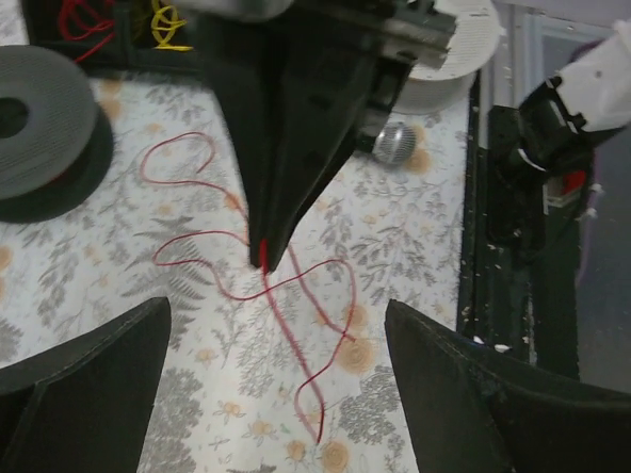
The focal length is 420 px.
end effector lateral offset to the spool at (30,132) - Left by 0.272m.
the cloth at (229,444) lateral displacement from the fingertips - Left by 0.051m.
depth at the cloth - 0.420m.
gripper approach offset of the spool at (30,132) - 0.308m.
